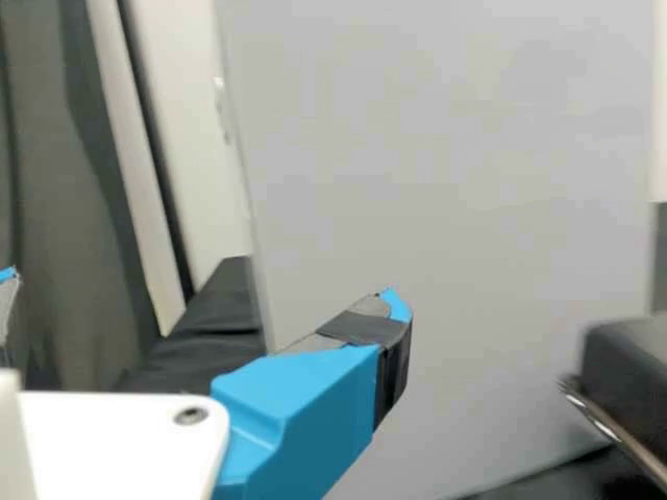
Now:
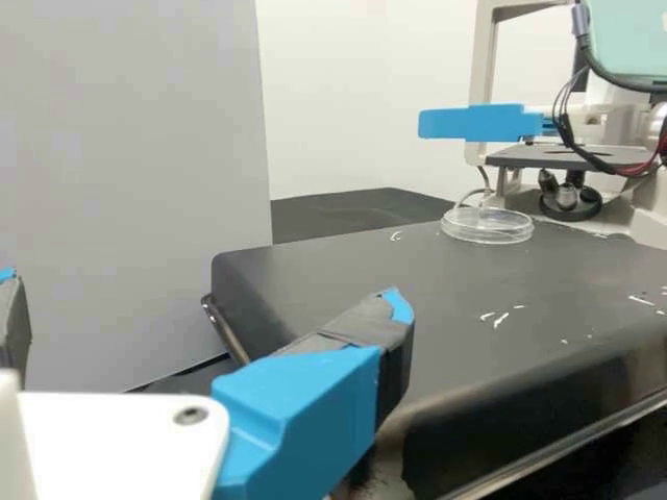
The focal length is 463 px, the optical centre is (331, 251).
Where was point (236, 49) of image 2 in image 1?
[636, 20]
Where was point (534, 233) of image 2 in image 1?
out of view
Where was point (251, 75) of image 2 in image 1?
[652, 56]
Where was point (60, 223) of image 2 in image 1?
[403, 275]
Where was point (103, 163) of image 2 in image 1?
[455, 197]
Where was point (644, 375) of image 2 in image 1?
out of view
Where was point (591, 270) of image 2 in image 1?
out of view
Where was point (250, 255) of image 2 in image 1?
[664, 329]
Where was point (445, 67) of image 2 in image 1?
out of view
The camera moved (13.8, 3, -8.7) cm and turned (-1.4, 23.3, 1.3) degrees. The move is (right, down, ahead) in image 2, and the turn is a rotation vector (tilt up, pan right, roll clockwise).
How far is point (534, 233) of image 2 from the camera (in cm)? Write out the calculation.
Same point in image 1: out of view, so can't triangulate
Depth by eye ≈ 45.1 cm
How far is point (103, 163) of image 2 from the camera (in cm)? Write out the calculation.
Same point in image 1: (455, 197)
Lens distortion: small
Without the rotation = (455, 197) rotated by (1.4, -23.3, -1.3) degrees = (262, 186)
Disparity in x = 262 - 103 = 159 px
Pixels from centre = 262 - 331 = -69 px
Depth = (focal length * move right - pixels from centre * move ahead) / disparity = (463 * 13.8 - (-69) * (-8.7)) / 159 = (6389.4 - 600.3) / 159 = 5789.1 / 159 = 36.4 cm
